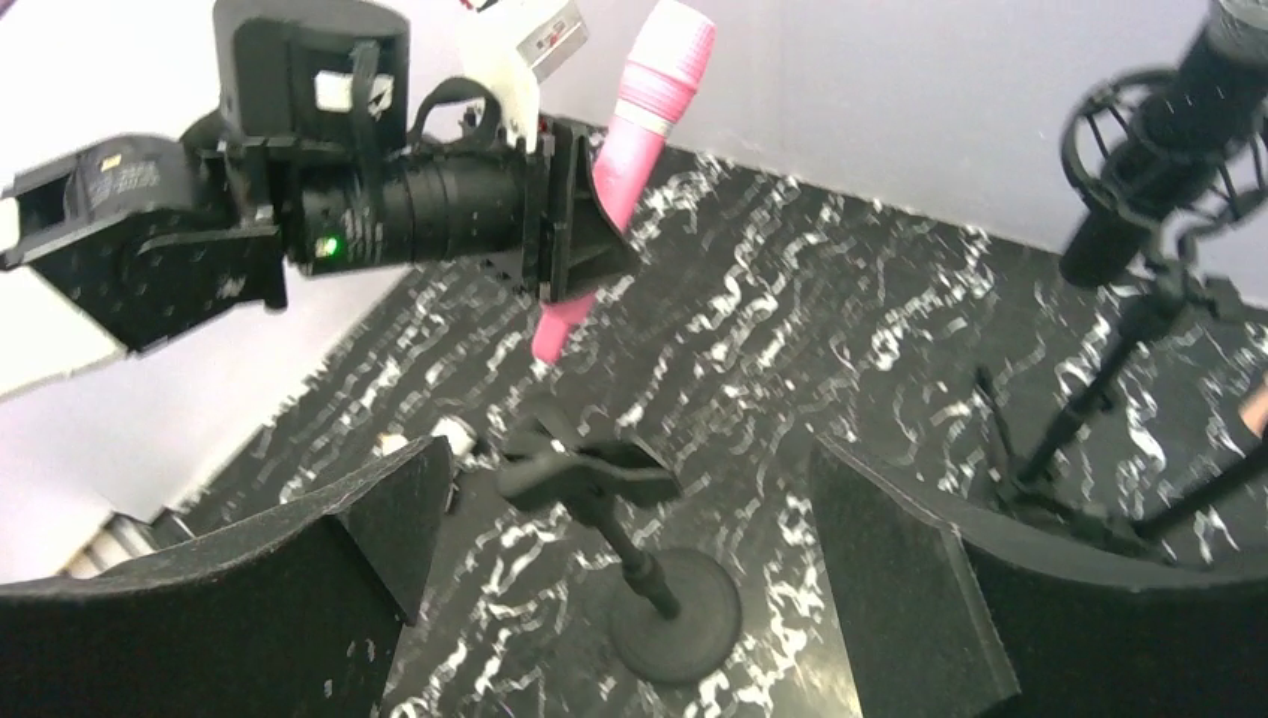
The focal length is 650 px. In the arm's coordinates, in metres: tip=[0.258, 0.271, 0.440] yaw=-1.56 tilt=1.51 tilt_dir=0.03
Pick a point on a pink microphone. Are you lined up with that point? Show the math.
Pink microphone: pixel (667, 60)
Spot straight below the gripper: (759, 714)
Offset right in the image ≈ 0.008 m (measured parallel to the ground, though from here the point appears left of the landing spot)
Offset up in the image ≈ 0.291 m
Image right, in the arm's axes = (cos(yaw), sin(yaw)) = (cos(-1.56), sin(-1.56)) = (0.011, -1.000)
Image up, in the arm's axes = (-sin(yaw), cos(yaw)) = (1.000, 0.011)
Move = offset right × image right + offset up × image up = 0.008 × (0.011, -1.000) + 0.291 × (1.000, 0.011) = (0.291, -0.005) m
New position = tip + move = (0.258, 0.271) + (0.291, -0.005) = (0.549, 0.266) m
Distance to move = √(0.291² + (-0.005)²) = 0.291 m
Lined up (within 0.02 m)? 0.291 ≥ 0.02, so no
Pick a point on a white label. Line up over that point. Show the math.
White label: pixel (332, 83)
Spot straight below the gripper: (759, 714)
Offset right in the image ≈ -0.116 m
Offset up in the image ≈ 0.171 m
Image right, in the arm's axes = (cos(yaw), sin(yaw)) = (cos(-1.56), sin(-1.56)) = (0.011, -1.000)
Image up, in the arm's axes = (-sin(yaw), cos(yaw)) = (1.000, 0.011)
Move = offset right × image right + offset up × image up = -0.116 × (0.011, -1.000) + 0.171 × (1.000, 0.011) = (0.170, 0.118) m
New position = tip + move = (0.258, 0.271) + (0.170, 0.118) = (0.428, 0.389) m
Distance to move = √(0.170² + 0.118²) = 0.207 m
Lined up before moving (within 0.02 m)? 0.207 ≥ 0.02, so no
